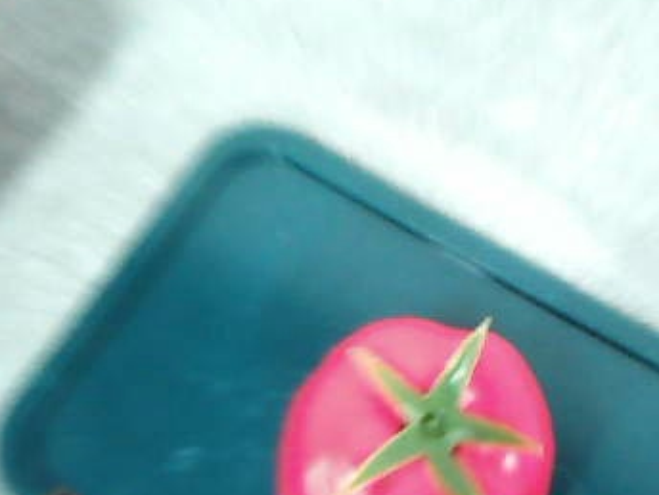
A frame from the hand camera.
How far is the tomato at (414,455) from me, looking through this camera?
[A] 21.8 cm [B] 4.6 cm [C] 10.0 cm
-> A
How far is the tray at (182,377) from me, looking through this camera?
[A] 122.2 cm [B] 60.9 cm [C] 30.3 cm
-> C
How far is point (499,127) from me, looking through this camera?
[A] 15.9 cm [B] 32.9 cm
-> B
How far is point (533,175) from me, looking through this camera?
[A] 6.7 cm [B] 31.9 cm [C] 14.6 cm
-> B
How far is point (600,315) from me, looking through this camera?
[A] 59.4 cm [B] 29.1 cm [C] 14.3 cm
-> B
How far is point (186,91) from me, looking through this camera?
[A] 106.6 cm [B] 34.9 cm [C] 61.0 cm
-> B
